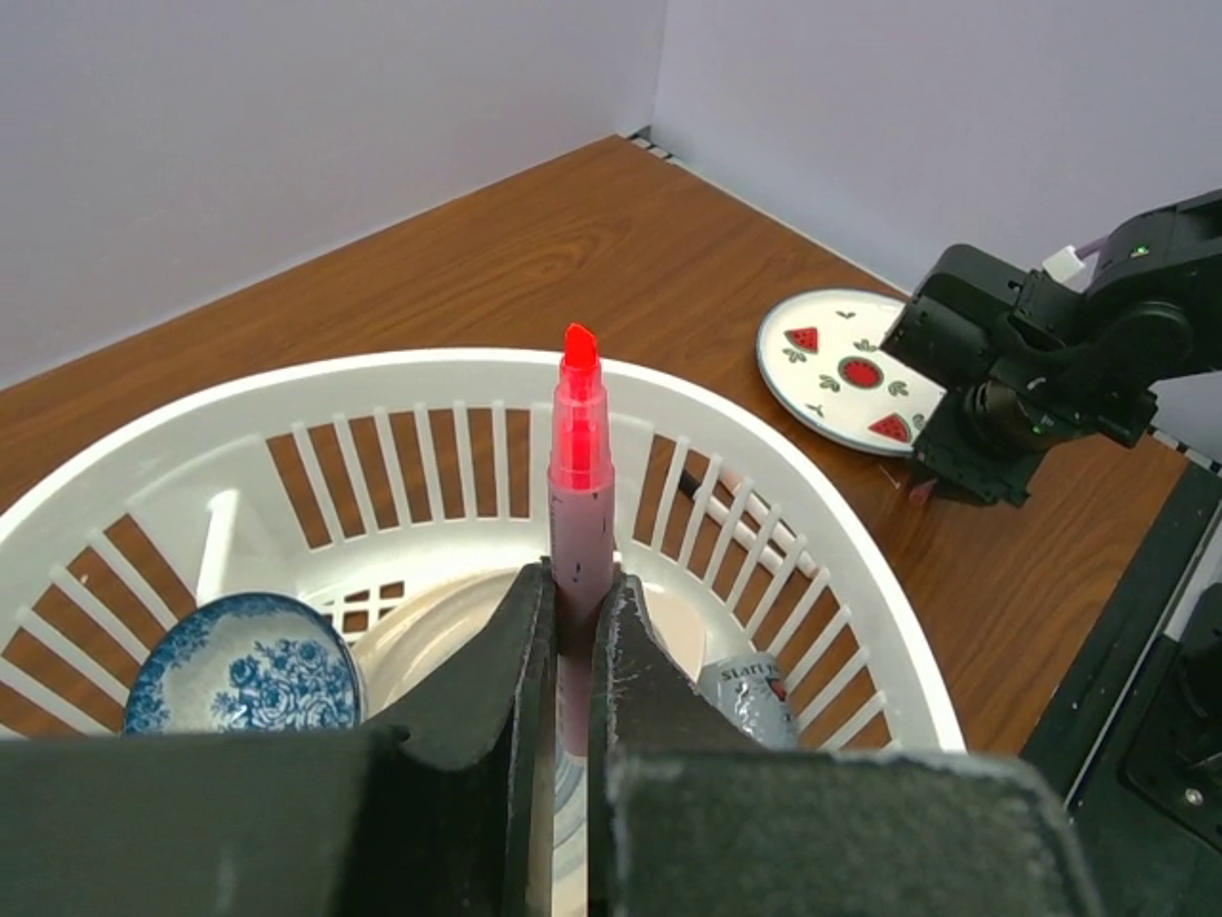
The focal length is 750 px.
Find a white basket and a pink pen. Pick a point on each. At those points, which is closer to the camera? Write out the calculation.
White basket: at (273, 482), depth: about 41.5 cm
Pink pen: at (579, 472), depth: about 11.8 cm
Compare the depths: 11.8 < 41.5
Closer: pink pen
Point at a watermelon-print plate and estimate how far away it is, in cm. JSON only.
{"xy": [825, 367], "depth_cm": 65.8}
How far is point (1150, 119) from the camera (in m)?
0.59
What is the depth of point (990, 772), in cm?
3.3
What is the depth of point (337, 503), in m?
0.50
